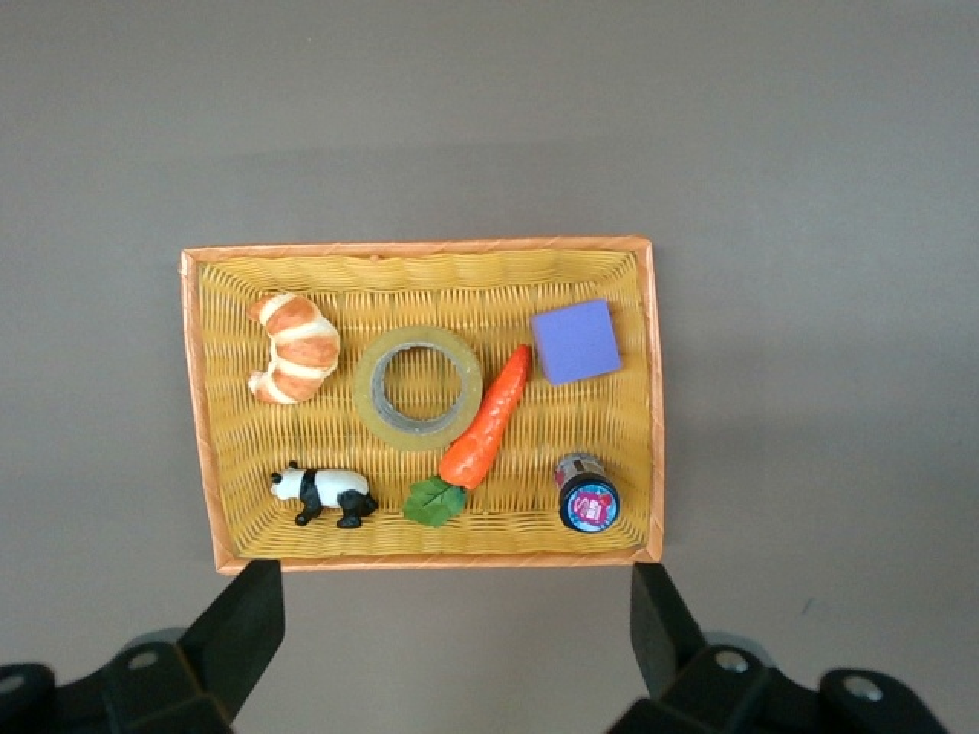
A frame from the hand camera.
Along the gripper's pointing direction, the croissant lies ahead of the fingertips by 34.8 centimetres.
In the wrist camera image, the vertical offset of the croissant from the gripper's pointing line is 6.3 centimetres up.
To center on the tape, the arm must translate left.
In the pointing direction, the distance still to close between the jaws and the tape is 34.9 centimetres.
